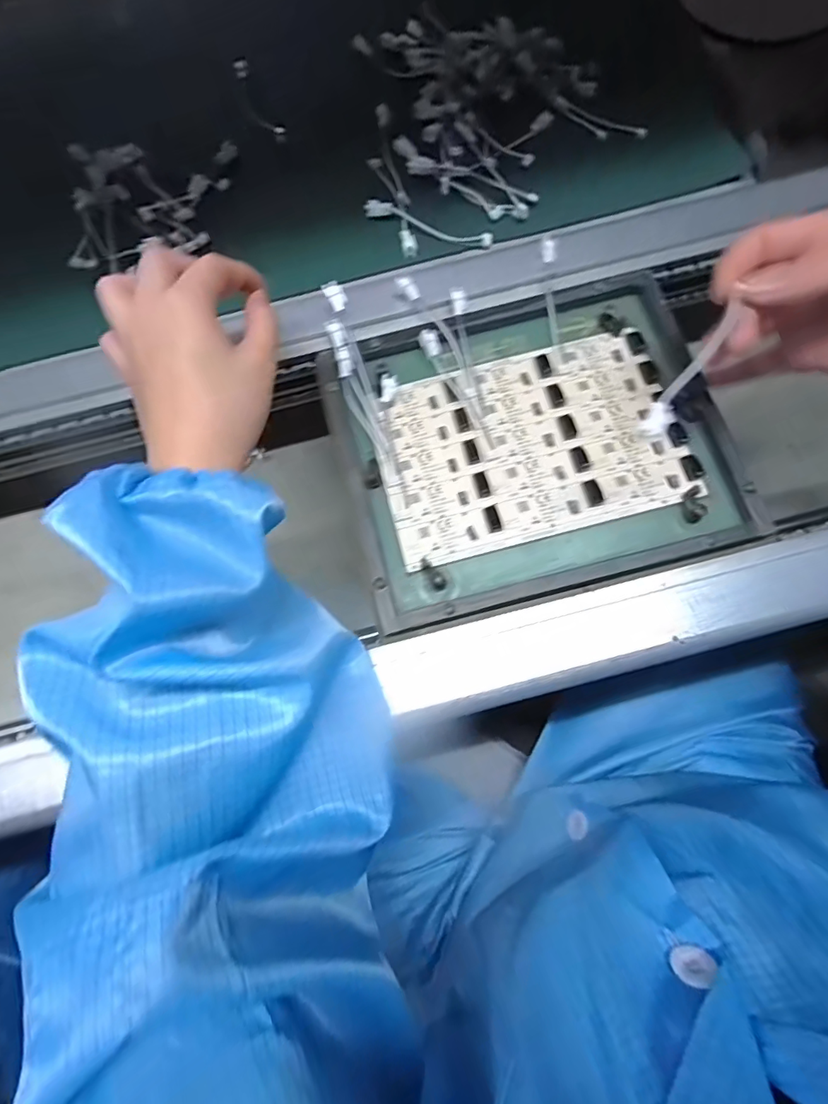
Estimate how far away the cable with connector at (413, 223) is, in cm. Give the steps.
Edges: (363, 208), (490, 247)
Physical size ~ 9.9 cm
Size in pixels = sqrt((490 - 363)**2 + (247 - 208)**2) = 133 px
Focal length ~ 490 px
Distance from the camera = focal length * physical size / size in pixels = 490 * 9.9 / 133 = 36.5 cm
